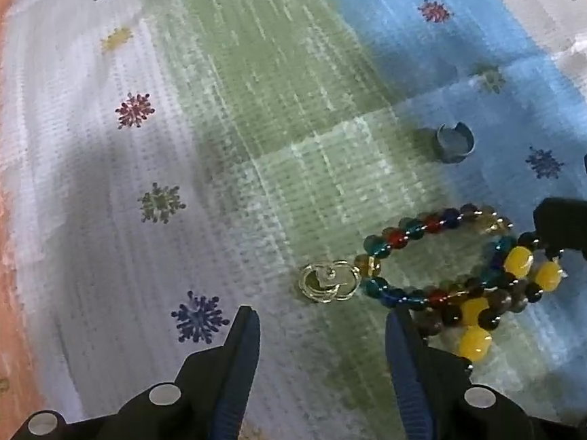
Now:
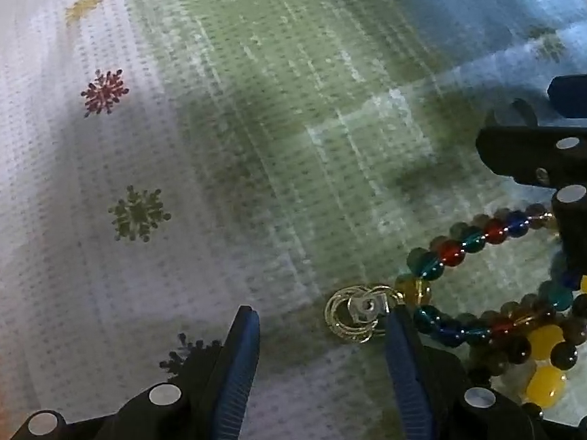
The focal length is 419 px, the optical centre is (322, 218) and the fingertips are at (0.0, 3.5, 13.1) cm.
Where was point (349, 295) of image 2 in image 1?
[317, 267]
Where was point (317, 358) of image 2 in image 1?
[291, 313]
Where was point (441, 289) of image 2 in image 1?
[389, 266]
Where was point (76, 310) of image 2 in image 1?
[106, 273]
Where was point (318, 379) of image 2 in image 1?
[291, 329]
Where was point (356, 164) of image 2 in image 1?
[327, 172]
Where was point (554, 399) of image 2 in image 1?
[483, 357]
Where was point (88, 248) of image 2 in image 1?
[119, 227]
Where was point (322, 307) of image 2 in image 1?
[297, 275]
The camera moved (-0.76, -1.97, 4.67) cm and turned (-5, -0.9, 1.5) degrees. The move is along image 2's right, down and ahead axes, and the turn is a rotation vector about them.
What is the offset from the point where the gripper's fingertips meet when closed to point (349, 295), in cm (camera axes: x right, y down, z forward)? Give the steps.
In image 1: (317, 267)
Lens distortion: small
Without the rotation = (317, 267) rotated by (5, 0.9, -1.5) degrees = (324, 230)
Parallax in y = 230 − 295 = -65 px
Pixels from centre = 230 − 218 = 12 px
Depth = (focal length × move down − pixels from centre × move ahead) ÷ parallax = (419 × (-1.97) − 12 × 4.67) ÷ (-65) = (-825.43 − 56.04) ÷ (-65) = -881.47 ÷ (-65) = 13.6 cm
Right of the camera = (x − centre x) × depth ÷ focal length = (349 − 322) × 13.6 ÷ 419 = 0.9 cm
Down from the camera = (y − centre y) × depth ÷ focal length = (295 − 218) × 13.6 ÷ 419 = 2.5 cm
From the fingertips = (right, down, depth) − fingertips = (0.9, 2.5, 13.6) − (0.0, 3.5, 13.1) = (0.9, -1.0, 0.5) cm
Between the fingers? maybe
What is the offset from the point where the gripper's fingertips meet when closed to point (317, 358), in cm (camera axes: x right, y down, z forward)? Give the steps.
In image 1: (291, 313)
Lens distortion: small
Without the rotation = (291, 313) rotated by (5, 0.9, -1.5) degrees = (300, 276)
Parallax in y = 276 − 358 = -82 px
Pixels from centre = 276 − 218 = 58 px
Depth = (focal length × move down − pixels from centre × move ahead) ÷ parallax = (419 × (-1.97) − 58 × 4.67) ÷ (-82) = (-825.43 − 270.86) ÷ (-82) = -1096.29 ÷ (-82) = 13.4 cm
Right of the camera ≈ -0.2 cm
Down from the camera ≈ 4.7 cm
From the fingertips = (right, down, depth) − fingertips = (-0.2, 4.7, 13.4) − (0.0, 3.5, 13.1) = (-0.2, 1.2, 0.3) cm
Between the fingers? maybe
